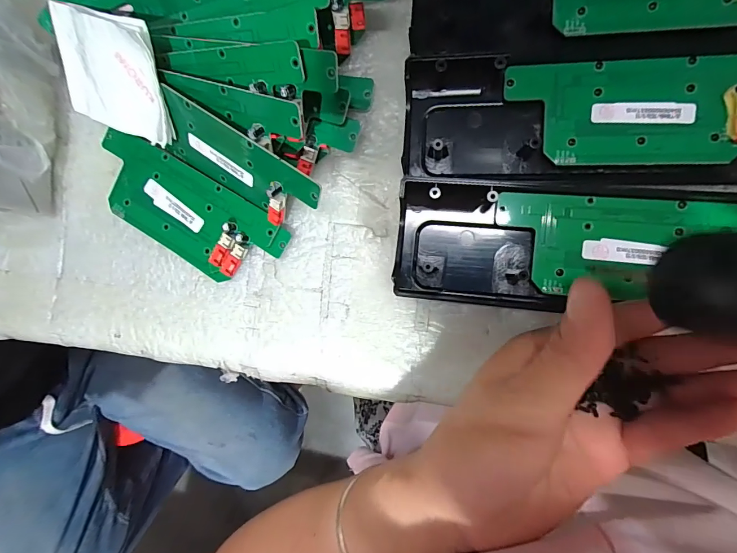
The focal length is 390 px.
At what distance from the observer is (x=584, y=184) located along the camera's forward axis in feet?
0.704

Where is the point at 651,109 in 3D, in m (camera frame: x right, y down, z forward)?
(0.147, -0.087, 0.203)

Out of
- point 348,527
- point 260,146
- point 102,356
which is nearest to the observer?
point 348,527

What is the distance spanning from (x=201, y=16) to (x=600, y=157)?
0.238m

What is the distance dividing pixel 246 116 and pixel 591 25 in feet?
0.630

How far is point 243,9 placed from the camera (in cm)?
21.3

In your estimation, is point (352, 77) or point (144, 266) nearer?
point (352, 77)

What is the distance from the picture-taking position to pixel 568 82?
0.690ft

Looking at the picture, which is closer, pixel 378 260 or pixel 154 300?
pixel 378 260

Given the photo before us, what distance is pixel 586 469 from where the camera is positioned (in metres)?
0.164

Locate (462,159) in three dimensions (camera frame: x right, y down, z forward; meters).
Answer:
(0.055, -0.068, 0.228)

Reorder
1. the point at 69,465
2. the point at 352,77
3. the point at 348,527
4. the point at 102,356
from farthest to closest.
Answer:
the point at 69,465 > the point at 102,356 > the point at 352,77 > the point at 348,527

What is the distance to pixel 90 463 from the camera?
59.7 centimetres

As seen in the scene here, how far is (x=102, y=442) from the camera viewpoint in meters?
0.611

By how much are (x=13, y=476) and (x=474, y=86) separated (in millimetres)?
732

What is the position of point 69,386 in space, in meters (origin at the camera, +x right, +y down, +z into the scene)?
(-0.391, 0.144, 0.510)

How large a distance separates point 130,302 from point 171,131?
0.393ft

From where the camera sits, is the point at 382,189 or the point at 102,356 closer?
the point at 382,189

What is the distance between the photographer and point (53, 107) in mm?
278

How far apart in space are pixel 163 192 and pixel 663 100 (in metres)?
0.299

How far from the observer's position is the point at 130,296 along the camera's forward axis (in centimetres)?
27.0

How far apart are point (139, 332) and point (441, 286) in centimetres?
20.9

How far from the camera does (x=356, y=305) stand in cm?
24.5
